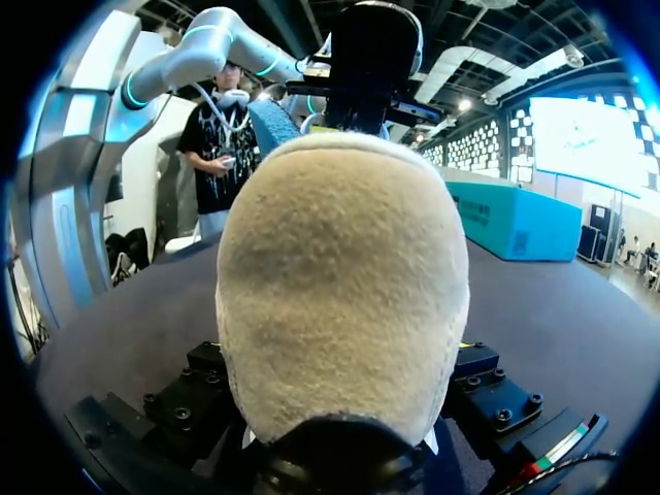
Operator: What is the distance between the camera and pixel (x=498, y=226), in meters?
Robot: I'd estimate 0.353 meters.
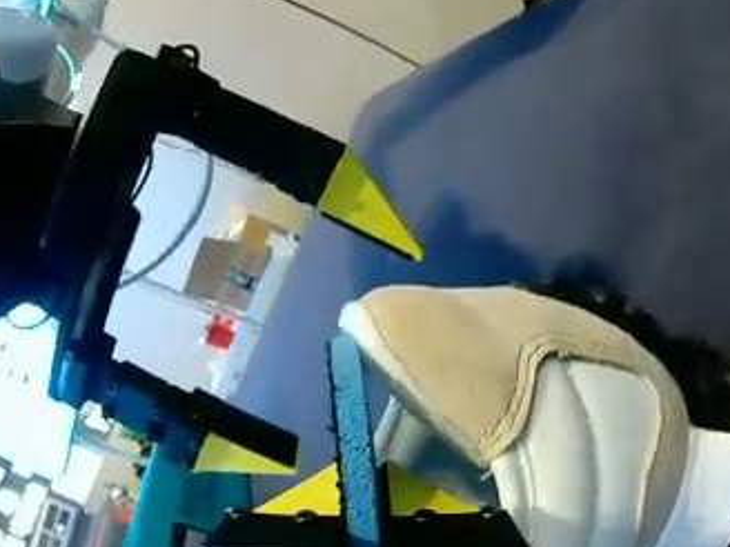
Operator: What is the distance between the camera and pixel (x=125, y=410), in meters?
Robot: I'd estimate 0.153 meters.
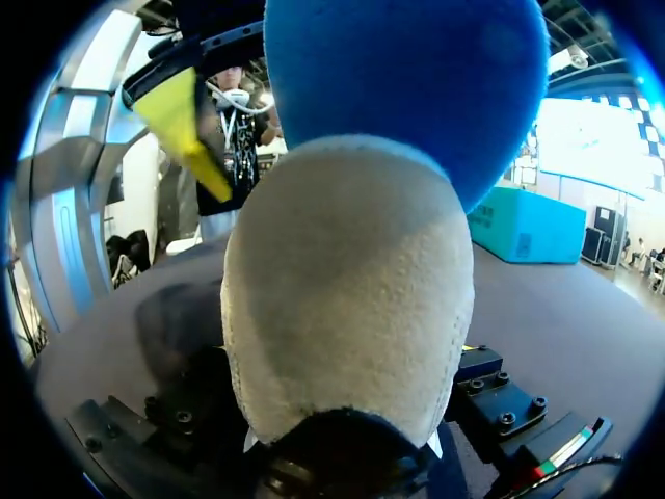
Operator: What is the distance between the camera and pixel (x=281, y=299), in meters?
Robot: I'd estimate 0.052 meters.
